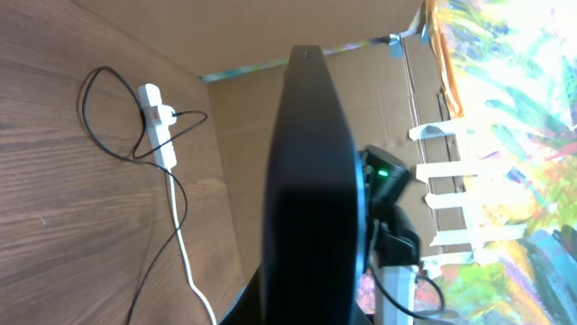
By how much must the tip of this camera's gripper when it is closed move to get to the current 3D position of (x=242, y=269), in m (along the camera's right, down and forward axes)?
(-0.183, 0.379, 1.041)

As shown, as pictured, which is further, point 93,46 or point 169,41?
point 169,41

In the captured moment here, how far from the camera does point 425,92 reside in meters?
1.049

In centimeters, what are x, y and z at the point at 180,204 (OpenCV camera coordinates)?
(-28.9, 11.0, 77.9)

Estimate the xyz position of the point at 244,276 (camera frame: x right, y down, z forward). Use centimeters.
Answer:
(-17.5, 44.5, 114.6)

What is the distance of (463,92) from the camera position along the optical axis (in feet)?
3.392

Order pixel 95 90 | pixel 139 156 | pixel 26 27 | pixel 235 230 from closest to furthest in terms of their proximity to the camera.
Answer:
pixel 26 27 → pixel 95 90 → pixel 139 156 → pixel 235 230

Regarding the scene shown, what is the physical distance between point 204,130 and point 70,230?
630 millimetres

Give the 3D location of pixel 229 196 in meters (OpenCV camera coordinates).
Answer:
(-0.234, 0.130, 1.149)

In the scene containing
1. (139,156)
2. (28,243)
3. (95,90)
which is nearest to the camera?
(28,243)

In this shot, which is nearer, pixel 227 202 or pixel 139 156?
pixel 139 156

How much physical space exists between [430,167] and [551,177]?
1.338 ft

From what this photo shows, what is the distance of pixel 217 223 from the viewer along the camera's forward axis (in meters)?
0.996

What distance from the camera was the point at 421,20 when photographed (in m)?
1.045

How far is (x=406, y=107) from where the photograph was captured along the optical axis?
3.475 feet

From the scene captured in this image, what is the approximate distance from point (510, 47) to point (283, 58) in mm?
800

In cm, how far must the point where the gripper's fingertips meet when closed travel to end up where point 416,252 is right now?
35.1

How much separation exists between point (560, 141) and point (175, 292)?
4.288 ft

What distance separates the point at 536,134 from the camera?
1.014 m

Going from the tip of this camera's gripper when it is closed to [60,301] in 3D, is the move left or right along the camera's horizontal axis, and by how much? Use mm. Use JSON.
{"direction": "left", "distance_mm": 325}

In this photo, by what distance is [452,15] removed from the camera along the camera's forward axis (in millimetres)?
1034

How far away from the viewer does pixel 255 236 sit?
114.3 cm

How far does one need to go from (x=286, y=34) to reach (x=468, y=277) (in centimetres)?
105.1

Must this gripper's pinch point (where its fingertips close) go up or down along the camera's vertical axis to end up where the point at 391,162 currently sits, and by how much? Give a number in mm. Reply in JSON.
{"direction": "up", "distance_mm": 34}

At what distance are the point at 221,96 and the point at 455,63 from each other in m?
0.870

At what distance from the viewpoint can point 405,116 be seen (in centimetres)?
106.0

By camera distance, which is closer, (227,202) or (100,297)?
(100,297)
